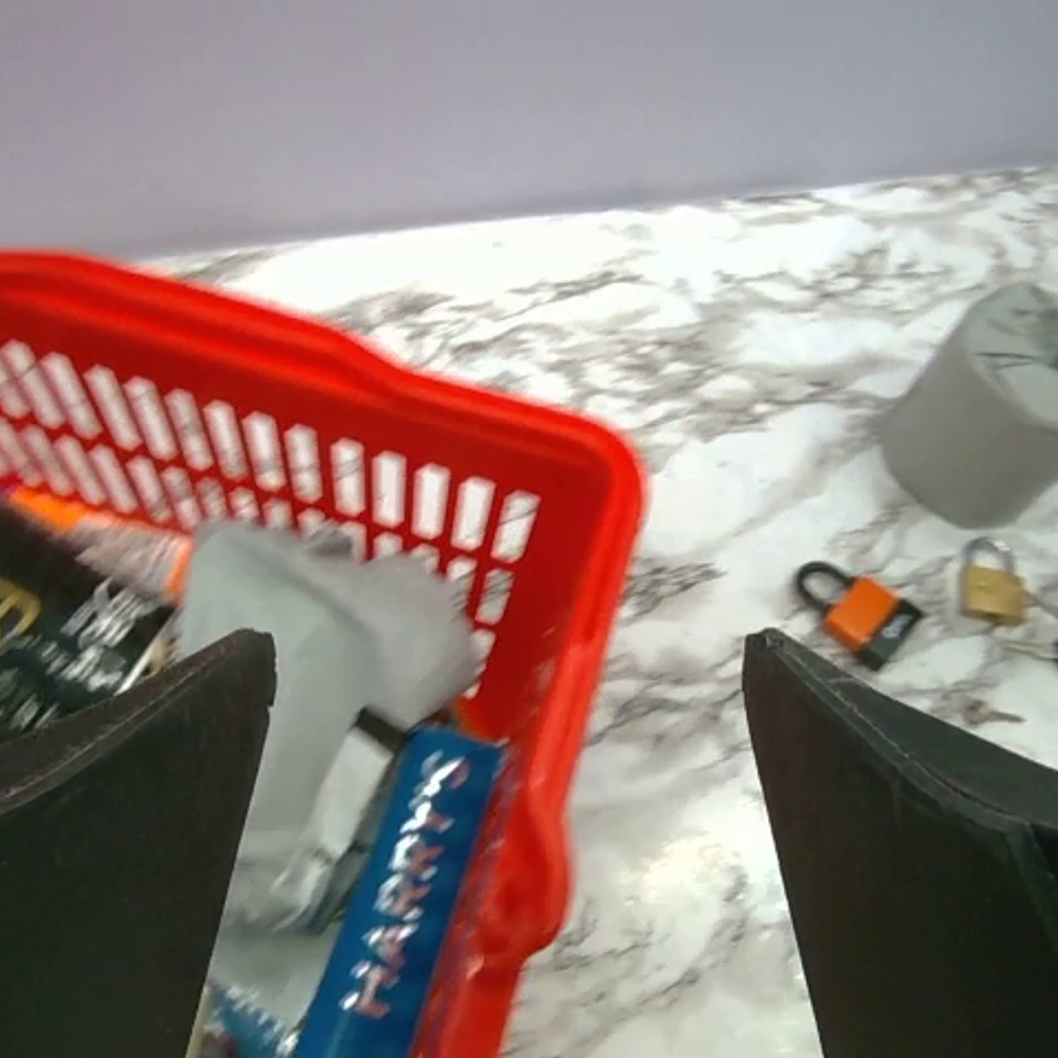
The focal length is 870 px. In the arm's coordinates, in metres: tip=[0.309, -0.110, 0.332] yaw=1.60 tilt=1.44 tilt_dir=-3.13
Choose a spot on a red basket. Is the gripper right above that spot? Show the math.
Red basket: pixel (166, 403)
Where the gripper would land: (483, 829)
Error right in the picture ≈ -0.120 m
Error up in the picture ≈ 0.146 m
Picture right, in the arm's axes = (cos(yaw), sin(yaw)) = (cos(1.60), sin(1.60)) = (-0.029, 1.000)
Picture up, in the arm's axes = (-sin(yaw), cos(yaw)) = (-1.000, -0.029)
Move = error right * picture right + error up * picture up = -0.120 * (-0.029, 1.000) + 0.146 * (-1.000, -0.029) = (-0.143, -0.124) m
New position = tip + move = (0.309, -0.110) + (-0.143, -0.124) = (0.166, -0.234) m
Distance to move = sqrt((-0.143)^2 + (-0.124)^2) = 0.189 m
Lined up (within 0.02 m)? 0.189 >= 0.02, so no
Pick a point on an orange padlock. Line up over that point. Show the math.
Orange padlock: pixel (873, 619)
Where the gripper would land: (483, 829)
Error right in the picture ≈ 0.224 m
Error up in the picture ≈ 0.165 m
Picture right, in the arm's axes = (cos(yaw), sin(yaw)) = (cos(1.60), sin(1.60)) = (-0.029, 1.000)
Picture up, in the arm's axes = (-sin(yaw), cos(yaw)) = (-1.000, -0.029)
Move = error right * picture right + error up * picture up = 0.224 * (-0.029, 1.000) + 0.165 * (-1.000, -0.029) = (-0.171, 0.219) m
New position = tip + move = (0.309, -0.110) + (-0.171, 0.219) = (0.138, 0.109) m
Distance to move = sqrt((-0.171)^2 + 0.219^2) = 0.278 m
Lined up before the move (within 0.02 m)? 0.278 >= 0.02, so no
